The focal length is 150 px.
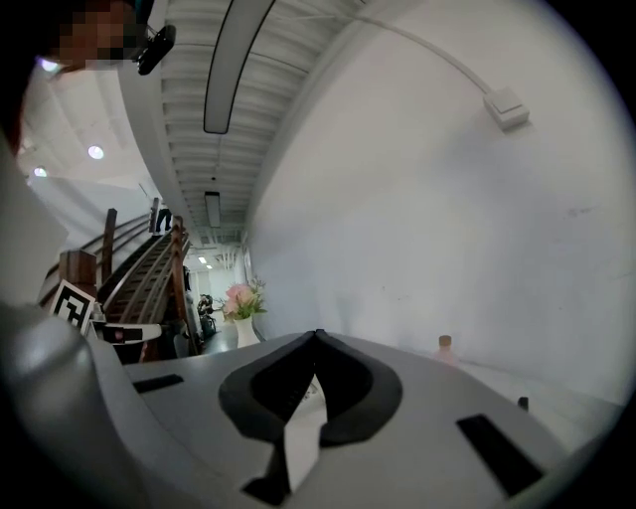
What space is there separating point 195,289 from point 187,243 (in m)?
1.480

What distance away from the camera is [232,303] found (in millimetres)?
387

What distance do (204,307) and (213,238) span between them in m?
1.958

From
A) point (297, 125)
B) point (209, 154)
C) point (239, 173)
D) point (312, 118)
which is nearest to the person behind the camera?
point (312, 118)

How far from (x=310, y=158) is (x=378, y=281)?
0.742 meters

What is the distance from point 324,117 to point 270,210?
0.962m

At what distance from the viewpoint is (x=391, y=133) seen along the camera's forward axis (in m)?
0.378

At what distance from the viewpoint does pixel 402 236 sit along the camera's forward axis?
0.408 metres

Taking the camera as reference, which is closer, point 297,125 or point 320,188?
point 320,188

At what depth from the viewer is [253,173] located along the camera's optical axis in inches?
71.42

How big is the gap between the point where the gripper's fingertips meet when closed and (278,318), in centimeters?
156.8

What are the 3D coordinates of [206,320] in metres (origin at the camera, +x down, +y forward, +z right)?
(1.483, 2.839, -2.575)

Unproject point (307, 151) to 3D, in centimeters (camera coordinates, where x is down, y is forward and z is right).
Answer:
(-62.3, 78.6, -6.1)

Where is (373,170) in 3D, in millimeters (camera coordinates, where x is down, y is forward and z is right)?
(-298, 461, 191)

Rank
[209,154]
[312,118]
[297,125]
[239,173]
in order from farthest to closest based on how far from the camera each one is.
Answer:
[239,173]
[209,154]
[297,125]
[312,118]

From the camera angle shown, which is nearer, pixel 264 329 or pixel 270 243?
pixel 270 243

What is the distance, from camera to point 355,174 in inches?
20.76

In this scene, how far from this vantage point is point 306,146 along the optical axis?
0.790 meters

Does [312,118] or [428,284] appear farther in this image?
[312,118]

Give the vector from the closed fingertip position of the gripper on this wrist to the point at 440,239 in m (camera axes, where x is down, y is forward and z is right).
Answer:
(-0.097, 0.213, 0.320)

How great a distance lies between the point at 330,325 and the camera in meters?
0.745

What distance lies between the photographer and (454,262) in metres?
0.294

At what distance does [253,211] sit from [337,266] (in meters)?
1.908

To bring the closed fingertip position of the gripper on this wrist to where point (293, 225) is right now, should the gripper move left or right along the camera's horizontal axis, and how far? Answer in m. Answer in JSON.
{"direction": "left", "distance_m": 0.157}

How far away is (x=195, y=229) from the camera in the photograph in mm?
2752

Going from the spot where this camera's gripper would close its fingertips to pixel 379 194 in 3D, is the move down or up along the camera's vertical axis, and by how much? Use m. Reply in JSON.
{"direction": "up", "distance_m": 0.259}

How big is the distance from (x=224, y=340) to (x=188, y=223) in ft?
8.102
